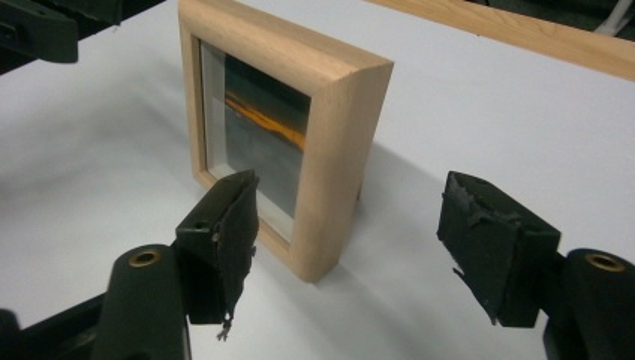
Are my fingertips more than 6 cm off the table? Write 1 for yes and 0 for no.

1

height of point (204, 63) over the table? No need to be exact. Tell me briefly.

It's 10 cm up.

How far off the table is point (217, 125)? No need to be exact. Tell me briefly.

It's 6 cm up.

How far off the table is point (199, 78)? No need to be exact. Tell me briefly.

It's 9 cm up.

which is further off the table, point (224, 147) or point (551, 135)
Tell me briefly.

Point (224, 147) is higher.

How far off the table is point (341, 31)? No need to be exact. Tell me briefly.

It's 0 cm up.

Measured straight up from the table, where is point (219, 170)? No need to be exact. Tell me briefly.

Its height is 3 cm.

